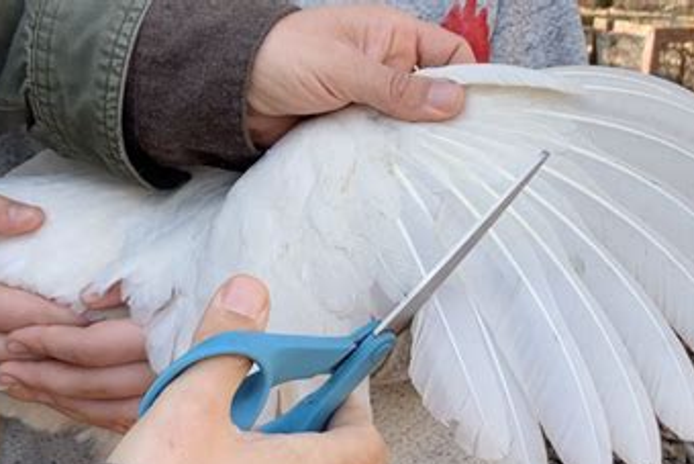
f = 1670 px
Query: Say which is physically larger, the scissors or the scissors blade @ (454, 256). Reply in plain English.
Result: The scissors are the bigger object.
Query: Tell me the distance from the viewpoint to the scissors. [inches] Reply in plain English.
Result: That's 26.3 inches.
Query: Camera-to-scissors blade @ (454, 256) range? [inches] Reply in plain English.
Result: Roughly 28.4 inches.
